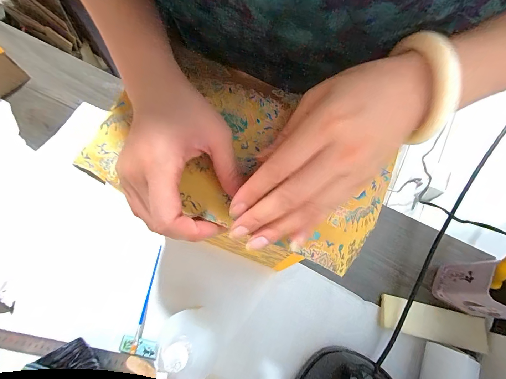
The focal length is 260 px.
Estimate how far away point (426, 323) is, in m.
0.389
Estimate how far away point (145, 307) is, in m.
0.414
